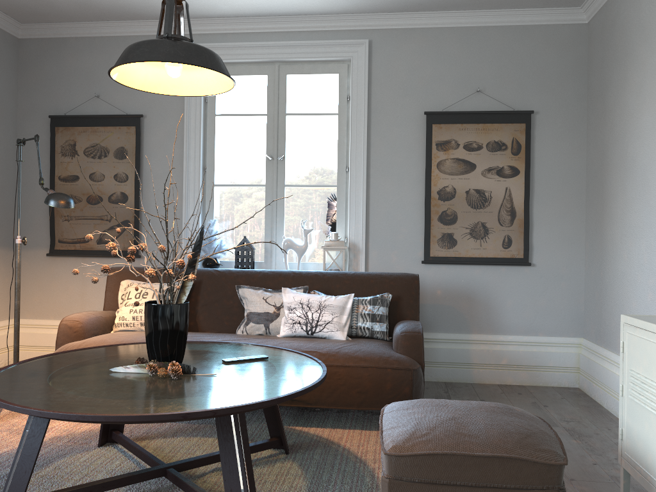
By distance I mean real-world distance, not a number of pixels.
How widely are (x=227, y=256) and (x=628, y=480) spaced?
314cm

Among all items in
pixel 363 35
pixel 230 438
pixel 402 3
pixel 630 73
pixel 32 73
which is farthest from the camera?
pixel 32 73

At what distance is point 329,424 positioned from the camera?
10.3 ft

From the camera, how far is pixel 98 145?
178 inches

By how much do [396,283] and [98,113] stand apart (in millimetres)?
2783

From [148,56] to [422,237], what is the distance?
2.66 m

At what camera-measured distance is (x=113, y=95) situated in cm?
456

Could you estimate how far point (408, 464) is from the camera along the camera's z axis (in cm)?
169

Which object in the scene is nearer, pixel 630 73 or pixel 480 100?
pixel 630 73

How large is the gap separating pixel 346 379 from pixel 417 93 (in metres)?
2.33

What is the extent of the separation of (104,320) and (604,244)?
3.29 meters

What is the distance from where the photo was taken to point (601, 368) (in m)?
3.65

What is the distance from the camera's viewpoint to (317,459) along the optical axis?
2629 millimetres

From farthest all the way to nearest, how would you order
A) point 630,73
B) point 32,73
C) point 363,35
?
1. point 32,73
2. point 363,35
3. point 630,73

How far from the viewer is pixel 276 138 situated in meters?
4.44

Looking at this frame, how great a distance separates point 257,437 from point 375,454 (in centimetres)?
62

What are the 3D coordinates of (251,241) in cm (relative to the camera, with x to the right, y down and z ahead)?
(-60, -1, 448)

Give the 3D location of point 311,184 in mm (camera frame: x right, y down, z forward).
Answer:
(-132, -447, 4420)

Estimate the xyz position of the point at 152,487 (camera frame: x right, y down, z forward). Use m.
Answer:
(-0.71, 0.99, 2.29)

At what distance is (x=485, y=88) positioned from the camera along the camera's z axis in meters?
4.23

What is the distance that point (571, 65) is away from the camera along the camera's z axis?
4163mm

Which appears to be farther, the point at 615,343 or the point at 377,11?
the point at 377,11
